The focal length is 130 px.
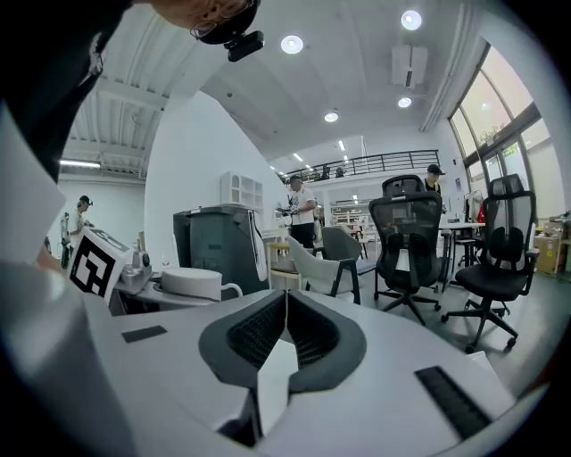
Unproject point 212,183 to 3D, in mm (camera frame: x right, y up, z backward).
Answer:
(-1326, 741, -2200)

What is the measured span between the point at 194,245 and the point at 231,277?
44.4cm

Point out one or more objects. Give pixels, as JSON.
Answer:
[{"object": "cup", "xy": [191, 282]}]

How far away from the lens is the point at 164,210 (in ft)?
3.07

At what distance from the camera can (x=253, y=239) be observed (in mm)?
1263

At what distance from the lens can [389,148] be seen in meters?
4.22

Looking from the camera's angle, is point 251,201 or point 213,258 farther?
point 251,201

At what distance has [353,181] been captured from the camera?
5045 millimetres

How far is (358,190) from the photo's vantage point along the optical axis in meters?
5.28

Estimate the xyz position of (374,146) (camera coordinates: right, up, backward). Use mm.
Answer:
(3715, 3291, -4656)

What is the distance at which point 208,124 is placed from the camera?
6.699 feet

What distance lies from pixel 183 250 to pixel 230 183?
1524 millimetres

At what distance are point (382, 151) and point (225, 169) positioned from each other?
584.9 cm

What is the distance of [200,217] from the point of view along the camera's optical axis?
3.394ft

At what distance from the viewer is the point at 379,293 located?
1.12 m

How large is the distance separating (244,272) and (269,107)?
6108 mm

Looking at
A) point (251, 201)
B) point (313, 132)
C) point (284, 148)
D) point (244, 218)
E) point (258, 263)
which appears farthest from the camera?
point (284, 148)

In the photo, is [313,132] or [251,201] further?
[313,132]
